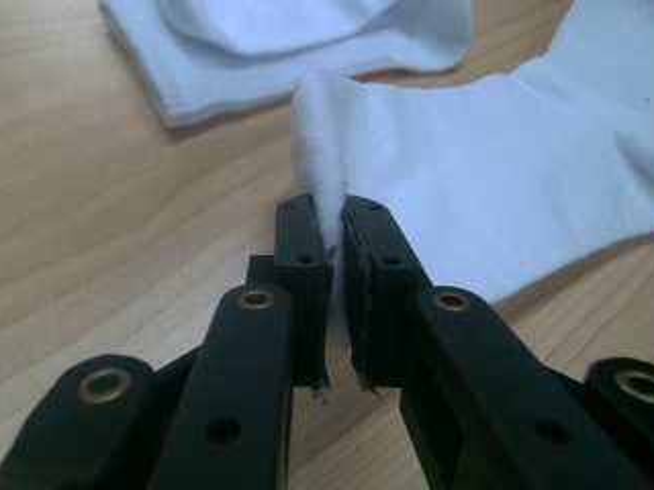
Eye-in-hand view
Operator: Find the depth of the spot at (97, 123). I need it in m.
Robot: Approx. 0.153 m.
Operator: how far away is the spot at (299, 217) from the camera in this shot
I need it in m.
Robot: Approx. 0.099 m.
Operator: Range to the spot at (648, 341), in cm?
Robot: Approx. 15.7 cm.
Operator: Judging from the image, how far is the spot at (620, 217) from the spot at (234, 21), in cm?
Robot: Approx. 16.5 cm.
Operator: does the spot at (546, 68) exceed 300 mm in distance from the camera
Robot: Nope.
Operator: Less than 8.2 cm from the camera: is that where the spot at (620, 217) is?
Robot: Nope.
